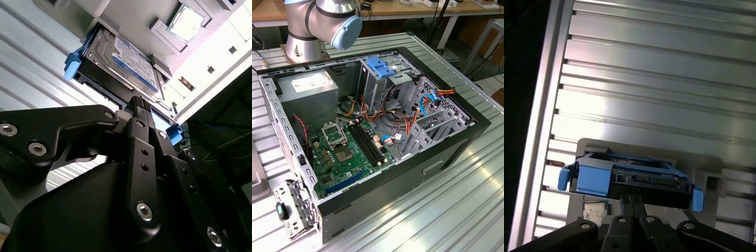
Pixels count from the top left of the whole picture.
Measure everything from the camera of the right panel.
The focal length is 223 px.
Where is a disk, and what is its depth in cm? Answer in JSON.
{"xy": [630, 176], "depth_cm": 18.4}
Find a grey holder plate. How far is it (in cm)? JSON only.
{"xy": [712, 167], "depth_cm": 32.8}
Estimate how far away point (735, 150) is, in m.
0.333
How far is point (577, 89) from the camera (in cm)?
34.6
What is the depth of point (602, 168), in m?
0.181
